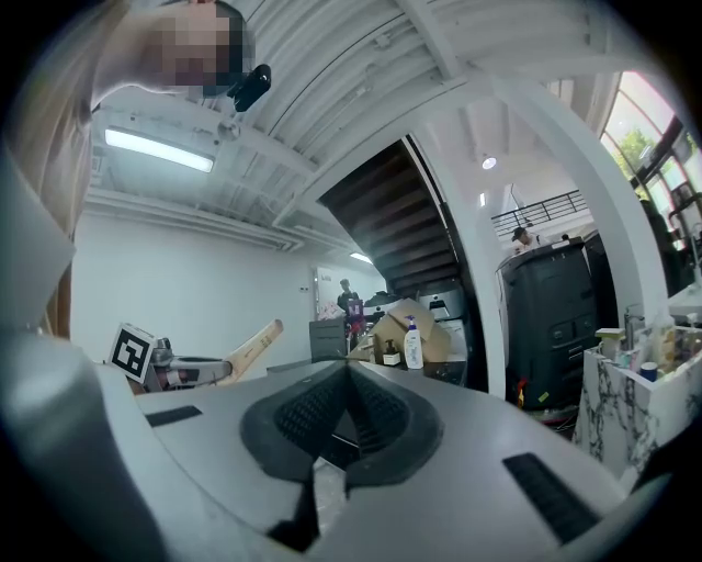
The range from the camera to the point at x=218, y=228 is 2.24 m.
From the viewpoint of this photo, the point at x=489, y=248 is 1.77 m away.
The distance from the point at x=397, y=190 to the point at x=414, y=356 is 1.89 m.
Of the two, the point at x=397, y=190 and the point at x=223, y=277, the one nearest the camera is the point at x=397, y=190.
